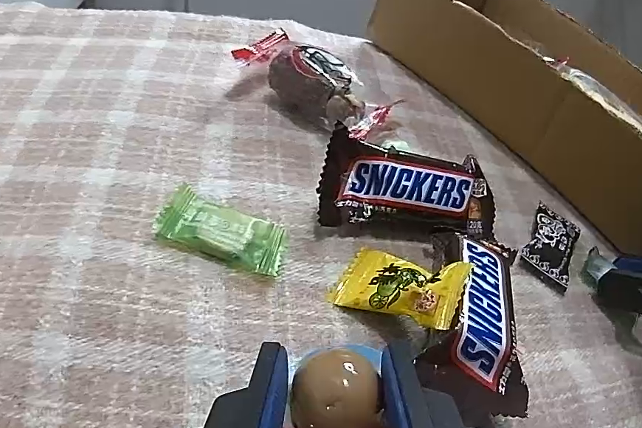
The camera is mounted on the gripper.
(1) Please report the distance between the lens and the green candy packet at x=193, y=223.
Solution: 15.8 cm
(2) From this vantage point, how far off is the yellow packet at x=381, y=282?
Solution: 15.5 cm
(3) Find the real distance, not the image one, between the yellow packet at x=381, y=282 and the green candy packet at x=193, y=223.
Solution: 7.0 cm
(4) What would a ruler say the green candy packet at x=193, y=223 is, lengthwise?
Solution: 4.7 cm
